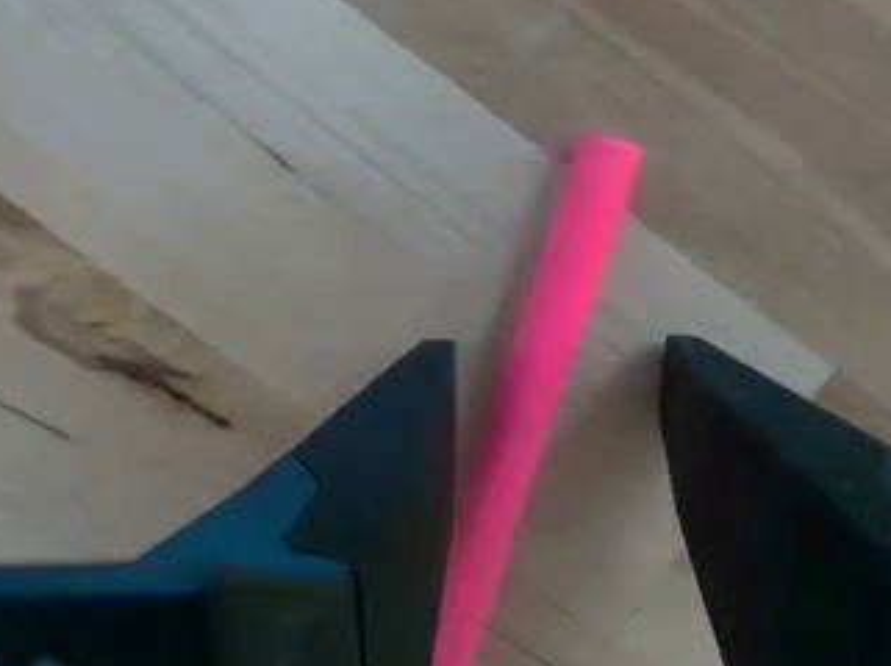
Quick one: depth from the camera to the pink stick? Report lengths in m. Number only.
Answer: 0.109
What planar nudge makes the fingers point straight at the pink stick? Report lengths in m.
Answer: left by 0.004, up by 0.003
